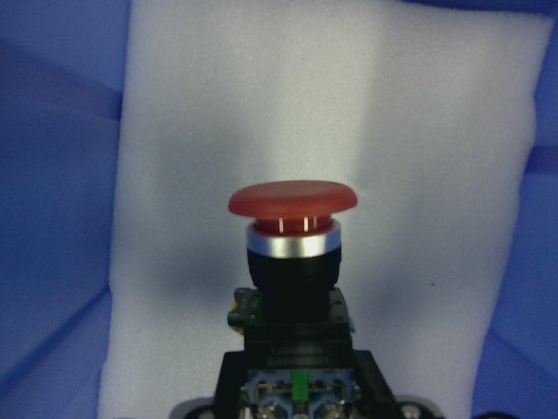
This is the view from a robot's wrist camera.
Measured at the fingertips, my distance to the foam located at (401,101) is 4.7 in.
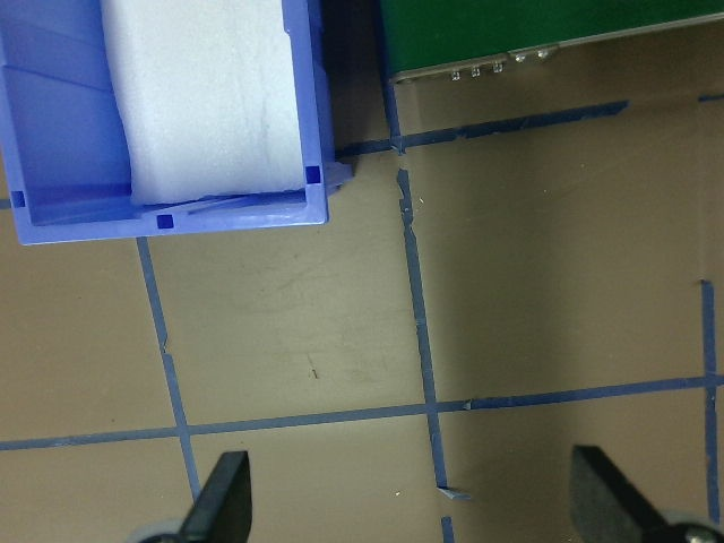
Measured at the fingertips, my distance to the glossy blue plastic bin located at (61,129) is 13.1 in.
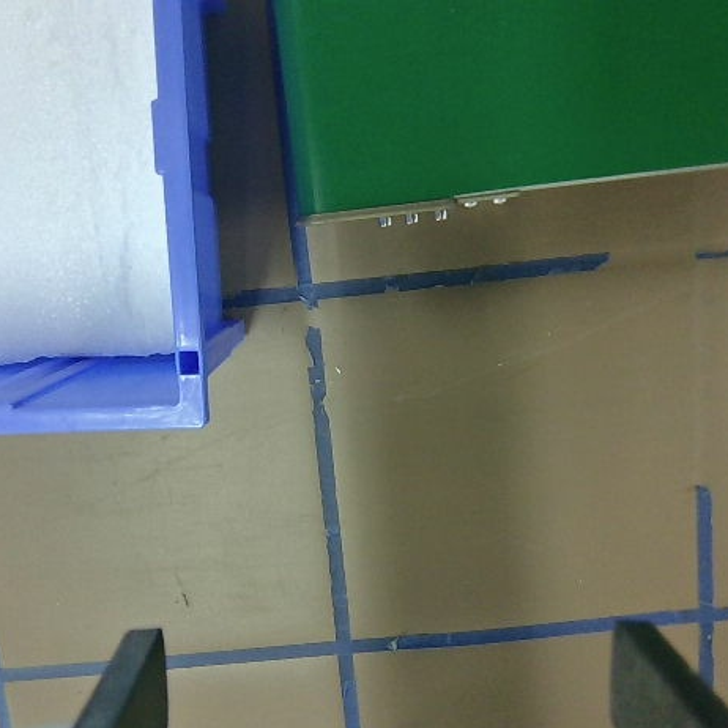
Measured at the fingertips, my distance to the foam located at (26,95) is 14.1 in.
